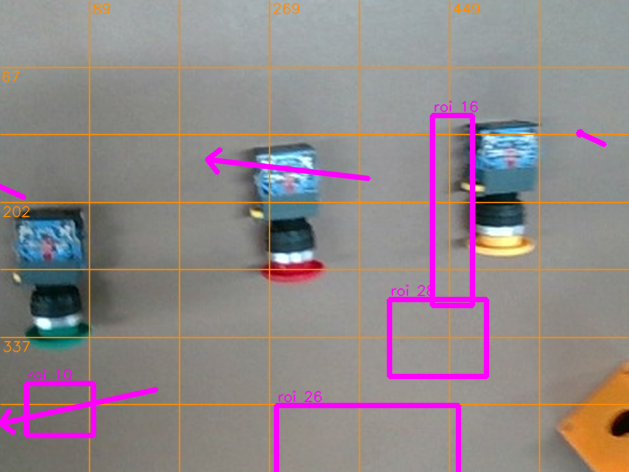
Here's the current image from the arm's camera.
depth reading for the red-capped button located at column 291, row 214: 0.375 metres
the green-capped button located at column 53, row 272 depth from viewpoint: 0.364 metres
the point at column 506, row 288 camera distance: 0.442 metres
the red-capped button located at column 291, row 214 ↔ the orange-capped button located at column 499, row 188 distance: 0.123 metres
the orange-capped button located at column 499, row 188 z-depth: 0.393 metres
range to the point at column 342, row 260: 0.420 metres
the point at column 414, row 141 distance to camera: 0.404 metres
